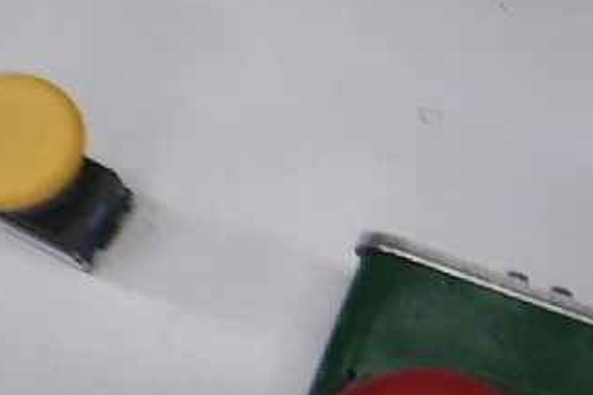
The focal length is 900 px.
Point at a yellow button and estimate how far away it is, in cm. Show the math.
Position in the image: (10, 132)
Opposite edges: (8, 74), (8, 211)
Span in pixels = 211 − 74 = 137 px
True span ≈ 3.7 cm
Depth = focal length × true span ÷ span in pixels = 900 × 3.7 ÷ 137 = 24.3 cm
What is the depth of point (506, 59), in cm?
34.4
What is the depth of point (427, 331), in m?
0.243
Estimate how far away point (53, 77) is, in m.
0.317
